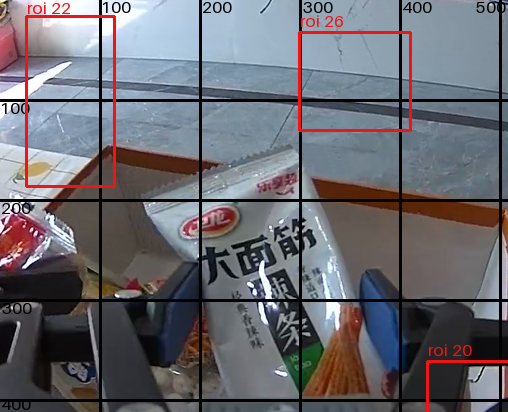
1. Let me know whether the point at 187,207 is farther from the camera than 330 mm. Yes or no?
No.
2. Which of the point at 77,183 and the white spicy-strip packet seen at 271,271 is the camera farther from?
point at 77,183
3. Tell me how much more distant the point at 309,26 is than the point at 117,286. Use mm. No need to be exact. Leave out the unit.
1157
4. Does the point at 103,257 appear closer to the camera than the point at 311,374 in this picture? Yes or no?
No.
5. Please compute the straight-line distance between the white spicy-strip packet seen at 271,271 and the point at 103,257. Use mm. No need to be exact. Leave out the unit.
265
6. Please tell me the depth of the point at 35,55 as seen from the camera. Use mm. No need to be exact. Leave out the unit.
1944
